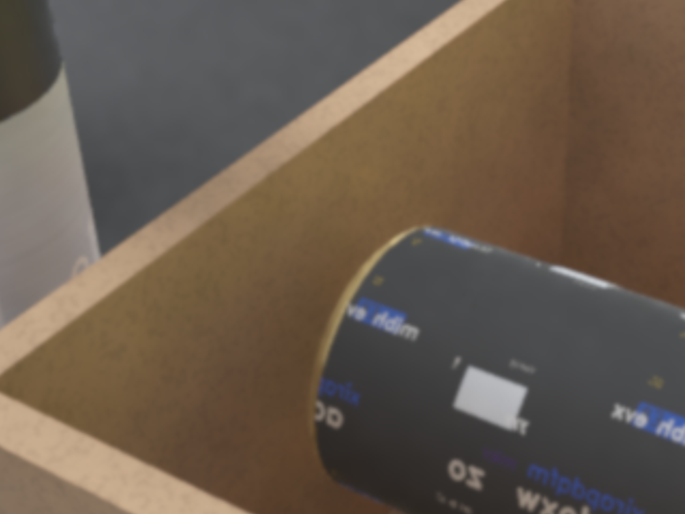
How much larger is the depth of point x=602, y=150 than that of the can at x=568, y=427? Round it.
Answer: Approx. 0.21 metres.
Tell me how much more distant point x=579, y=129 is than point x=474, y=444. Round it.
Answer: Approx. 0.20 metres.
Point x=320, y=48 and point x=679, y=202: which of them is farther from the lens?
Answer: Point x=320, y=48.
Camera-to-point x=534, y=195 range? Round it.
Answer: Approx. 0.51 metres.
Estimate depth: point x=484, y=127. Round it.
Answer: Approx. 0.46 metres.
